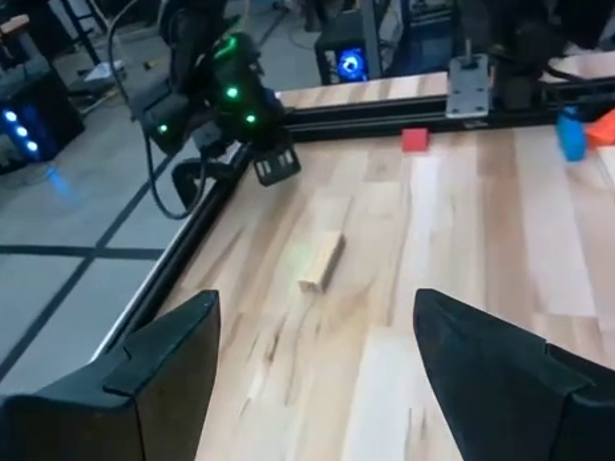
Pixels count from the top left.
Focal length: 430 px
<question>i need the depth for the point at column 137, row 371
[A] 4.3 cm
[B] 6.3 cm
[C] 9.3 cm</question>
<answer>B</answer>
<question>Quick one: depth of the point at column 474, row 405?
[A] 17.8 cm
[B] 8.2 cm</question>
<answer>B</answer>
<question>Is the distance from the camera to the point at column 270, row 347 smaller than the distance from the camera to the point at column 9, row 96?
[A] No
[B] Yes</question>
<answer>B</answer>
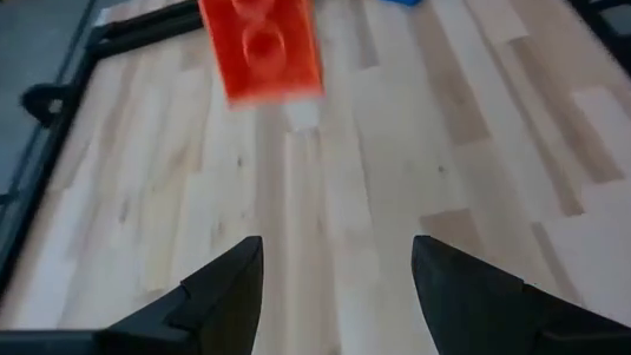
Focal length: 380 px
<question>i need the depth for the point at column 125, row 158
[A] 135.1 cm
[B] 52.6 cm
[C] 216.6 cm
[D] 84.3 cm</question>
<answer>B</answer>
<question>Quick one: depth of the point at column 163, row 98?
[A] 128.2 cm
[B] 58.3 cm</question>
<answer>B</answer>
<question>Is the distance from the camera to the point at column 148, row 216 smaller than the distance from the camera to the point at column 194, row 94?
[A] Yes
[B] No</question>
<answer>A</answer>
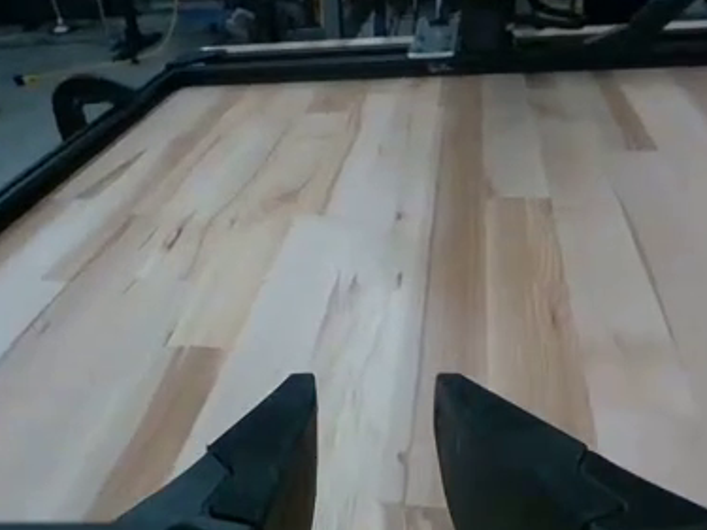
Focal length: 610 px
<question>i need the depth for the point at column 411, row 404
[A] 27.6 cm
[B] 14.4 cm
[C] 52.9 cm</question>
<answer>A</answer>
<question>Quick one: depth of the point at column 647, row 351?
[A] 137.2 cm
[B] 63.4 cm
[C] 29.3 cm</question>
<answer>C</answer>
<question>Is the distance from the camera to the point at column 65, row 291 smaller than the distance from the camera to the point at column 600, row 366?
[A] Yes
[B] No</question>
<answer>B</answer>
